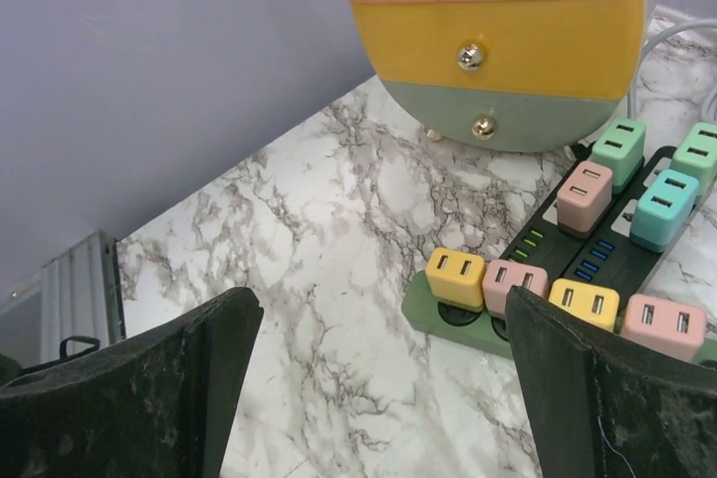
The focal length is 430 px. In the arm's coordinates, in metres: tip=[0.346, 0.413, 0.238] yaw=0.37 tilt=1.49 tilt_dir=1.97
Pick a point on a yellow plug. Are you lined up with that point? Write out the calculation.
Yellow plug: at (589, 301)
Where the gripper would land if lowered vertically: (471, 430)
Gap right in the picture: about 0.091 m
Gap up in the picture: about 0.055 m
Picture right, in the arm's axes = (cos(yaw), sin(yaw)) = (cos(0.37), sin(0.37)) = (0.932, 0.362)
Picture up, in the arm's axes = (-sin(yaw), cos(yaw)) = (-0.362, 0.932)
Move = gap right * picture right + gap up * picture up = 0.091 * (0.932, 0.362) + 0.055 * (-0.362, 0.932) = (0.065, 0.084) m
Target = tip + move = (0.346, 0.413) + (0.065, 0.084) = (0.411, 0.497) m
Distance to move = sqrt(0.065^2 + 0.084^2) = 0.106 m
Lined up (within 0.02 m)? 0.106 >= 0.02, so no
